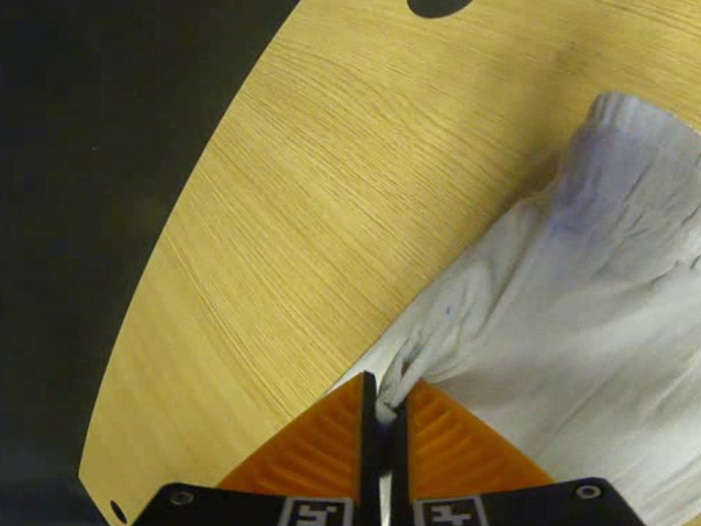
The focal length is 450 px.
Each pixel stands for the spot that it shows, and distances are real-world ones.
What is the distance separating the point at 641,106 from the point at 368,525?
209 mm

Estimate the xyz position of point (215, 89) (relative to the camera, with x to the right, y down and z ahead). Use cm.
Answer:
(-13.5, -18.7, 38.1)

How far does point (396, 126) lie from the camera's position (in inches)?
10.79

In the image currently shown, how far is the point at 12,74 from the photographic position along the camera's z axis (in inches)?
9.36

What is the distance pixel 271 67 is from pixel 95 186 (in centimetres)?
21.5

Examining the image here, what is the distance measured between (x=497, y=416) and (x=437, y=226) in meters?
0.124

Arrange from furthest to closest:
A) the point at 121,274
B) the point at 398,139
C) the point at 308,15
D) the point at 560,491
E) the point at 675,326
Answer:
the point at 121,274
the point at 308,15
the point at 398,139
the point at 675,326
the point at 560,491

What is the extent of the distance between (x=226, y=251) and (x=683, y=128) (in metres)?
0.349

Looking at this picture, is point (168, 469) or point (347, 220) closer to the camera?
point (347, 220)

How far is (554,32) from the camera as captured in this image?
208mm

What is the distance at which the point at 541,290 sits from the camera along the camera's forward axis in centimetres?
18.1

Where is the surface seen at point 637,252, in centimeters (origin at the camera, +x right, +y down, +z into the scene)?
(12.6, 0.0, 16.4)

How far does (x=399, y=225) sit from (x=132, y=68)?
0.887ft

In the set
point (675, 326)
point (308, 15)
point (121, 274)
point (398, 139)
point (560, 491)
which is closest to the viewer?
point (560, 491)

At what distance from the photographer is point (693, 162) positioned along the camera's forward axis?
14.7 cm

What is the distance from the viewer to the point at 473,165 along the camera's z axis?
0.775 ft

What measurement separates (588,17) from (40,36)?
0.396 meters

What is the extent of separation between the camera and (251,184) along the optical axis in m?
0.365

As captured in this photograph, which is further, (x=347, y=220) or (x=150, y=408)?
(x=150, y=408)

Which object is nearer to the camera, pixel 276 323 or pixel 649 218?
pixel 649 218

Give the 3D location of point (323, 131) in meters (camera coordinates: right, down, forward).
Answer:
(-0.021, -0.112, 0.317)

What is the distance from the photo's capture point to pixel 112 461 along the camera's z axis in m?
0.526

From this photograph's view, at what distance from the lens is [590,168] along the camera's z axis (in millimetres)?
171
